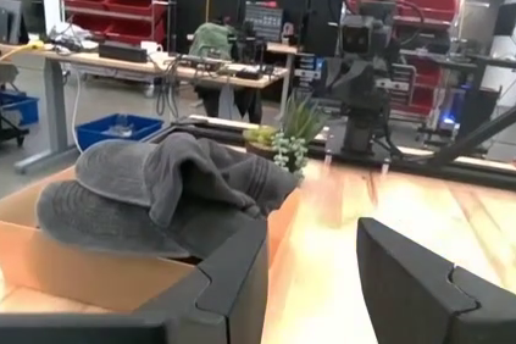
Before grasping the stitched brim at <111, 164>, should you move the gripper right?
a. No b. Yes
a.
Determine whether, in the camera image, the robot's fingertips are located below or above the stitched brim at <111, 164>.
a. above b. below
b.
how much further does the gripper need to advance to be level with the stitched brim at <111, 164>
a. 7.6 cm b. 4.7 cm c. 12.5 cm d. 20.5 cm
d.
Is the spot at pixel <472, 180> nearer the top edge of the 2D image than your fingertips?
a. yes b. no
a.
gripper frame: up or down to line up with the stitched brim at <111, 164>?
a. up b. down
b.
